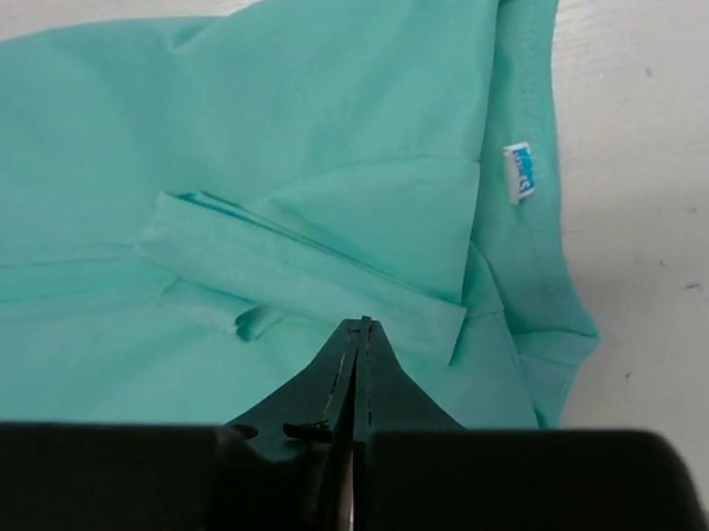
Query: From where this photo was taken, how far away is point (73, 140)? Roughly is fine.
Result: 31 cm
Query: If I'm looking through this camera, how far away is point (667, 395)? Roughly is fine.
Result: 27 cm
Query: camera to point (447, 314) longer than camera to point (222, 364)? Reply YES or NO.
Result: NO
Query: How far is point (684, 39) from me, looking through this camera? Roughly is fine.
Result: 23 cm
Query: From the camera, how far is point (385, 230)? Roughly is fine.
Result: 28 cm
